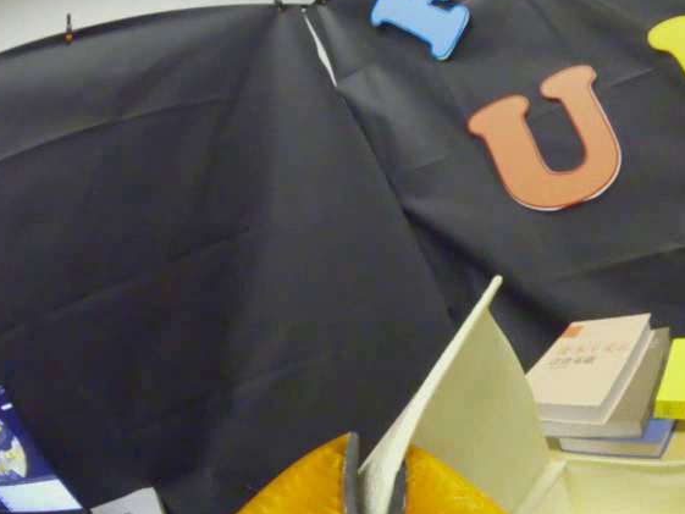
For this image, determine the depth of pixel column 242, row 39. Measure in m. The depth is 0.979 metres.
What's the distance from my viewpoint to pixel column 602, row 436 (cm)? 40.7 centimetres.
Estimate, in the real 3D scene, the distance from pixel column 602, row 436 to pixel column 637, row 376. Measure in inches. I get 4.8 inches.
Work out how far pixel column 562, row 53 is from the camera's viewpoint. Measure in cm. Somewhere near 63.4 centimetres.
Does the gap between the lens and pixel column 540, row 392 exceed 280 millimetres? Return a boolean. True
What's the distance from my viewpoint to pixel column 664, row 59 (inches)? 18.2 inches from the camera.
